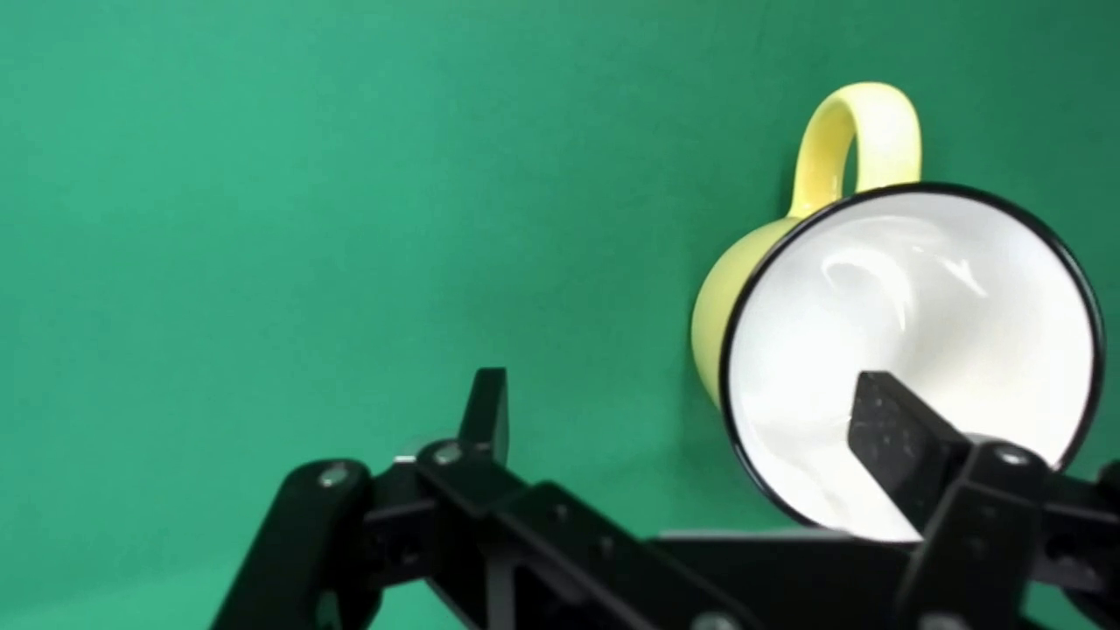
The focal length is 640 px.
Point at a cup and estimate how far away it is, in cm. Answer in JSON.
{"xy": [947, 265], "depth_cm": 17.8}
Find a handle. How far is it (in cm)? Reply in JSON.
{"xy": [864, 112], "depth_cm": 17.6}
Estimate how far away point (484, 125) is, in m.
0.241
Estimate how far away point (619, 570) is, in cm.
8.0
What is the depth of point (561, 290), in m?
0.248
